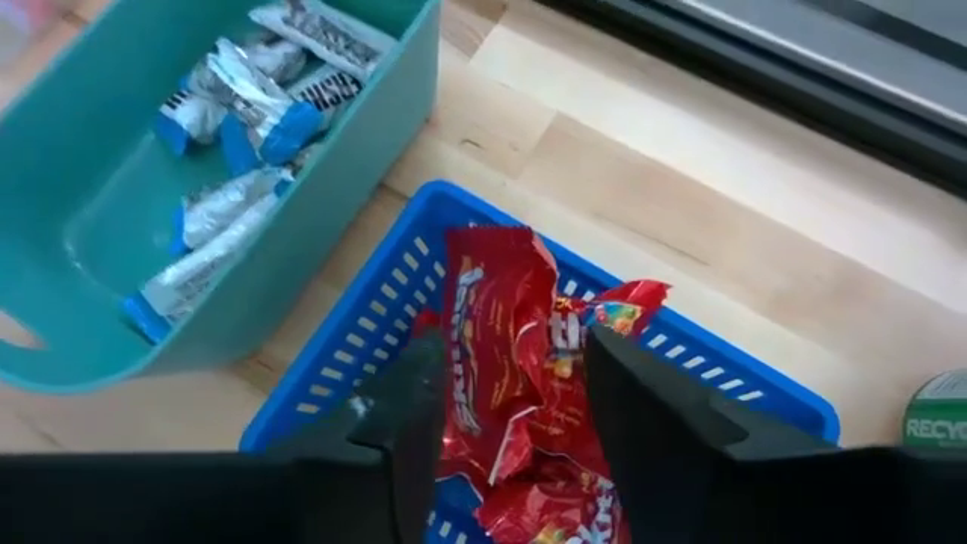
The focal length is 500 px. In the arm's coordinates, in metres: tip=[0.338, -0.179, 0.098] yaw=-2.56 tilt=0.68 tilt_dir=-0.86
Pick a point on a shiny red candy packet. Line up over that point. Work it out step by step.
Shiny red candy packet: pixel (502, 272)
Where the gripper would land: (530, 371)
Offset right in the image ≈ -0.008 m
Offset up in the image ≈ 0.030 m
Image right, in the arm's axes = (cos(yaw), sin(yaw)) = (cos(-2.56), sin(-2.56)) = (-0.836, -0.549)
Image up, in the arm's axes = (-sin(yaw), cos(yaw)) = (0.549, -0.836)
Move = offset right × image right + offset up × image up = -0.008 × (-0.836, -0.549) + 0.030 × (0.549, -0.836) = (0.023, -0.021) m
Target = tip + move = (0.338, -0.179) + (0.023, -0.021) = (0.361, -0.200) m
Length of the move = √(0.023² + (-0.021)²) = 0.031 m
Lined up before moving (within 0.02 m)? 0.031 ≥ 0.02, so no
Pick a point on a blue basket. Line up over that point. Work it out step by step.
Blue basket: pixel (357, 340)
Where the gripper would land: (530, 371)
Offset right in the image ≈ -0.061 m
Offset up in the image ≈ 0.015 m
Image right, in the arm's axes = (cos(yaw), sin(yaw)) = (cos(-2.56), sin(-2.56)) = (-0.836, -0.549)
Image up, in the arm's axes = (-sin(yaw), cos(yaw)) = (0.549, -0.836)
Move = offset right × image right + offset up × image up = -0.061 × (-0.836, -0.549) + 0.015 × (0.549, -0.836) = (0.059, 0.021) m
Target = tip + move = (0.338, -0.179) + (0.059, 0.021) = (0.397, -0.158) m
Length of the move = √(0.059² + 0.021²) = 0.063 m
Lined up before moving (within 0.02 m)? 0.063 ≥ 0.02, so no
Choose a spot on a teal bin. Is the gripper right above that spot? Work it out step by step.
Teal bin: pixel (95, 183)
Where the gripper would land: (530, 371)
Offset right in the image ≈ -0.204 m
Offset up in the image ≈ 0.094 m
Image right, in the arm's axes = (cos(yaw), sin(yaw)) = (cos(-2.56), sin(-2.56)) = (-0.836, -0.549)
Image up, in the arm's axes = (-sin(yaw), cos(yaw)) = (0.549, -0.836)
Move = offset right × image right + offset up × image up = -0.204 × (-0.836, -0.549) + 0.094 × (0.549, -0.836) = (0.222, 0.033) m
Target = tip + move = (0.338, -0.179) + (0.222, 0.033) = (0.560, -0.146) m
Length of the move = √(0.222² + 0.033²) = 0.224 m
Lined up (within 0.02 m)? 0.224 ≥ 0.02, so no
